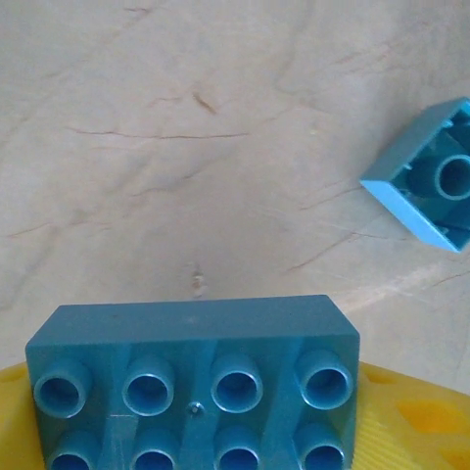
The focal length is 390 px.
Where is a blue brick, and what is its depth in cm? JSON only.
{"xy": [205, 384], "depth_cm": 7.3}
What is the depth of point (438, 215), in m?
0.127
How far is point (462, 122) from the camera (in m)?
0.110
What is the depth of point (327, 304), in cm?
8.3
